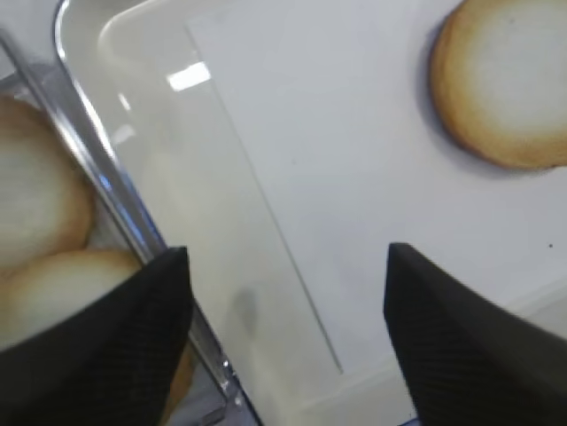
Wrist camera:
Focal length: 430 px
[INFO] the spot at (345, 202) depth (from camera): 22.7 centimetres
[INFO] deeper of the spot at (20, 392) and the spot at (334, 183): The spot at (334, 183)
[INFO] camera range to the spot at (363, 395): 23.5 centimetres
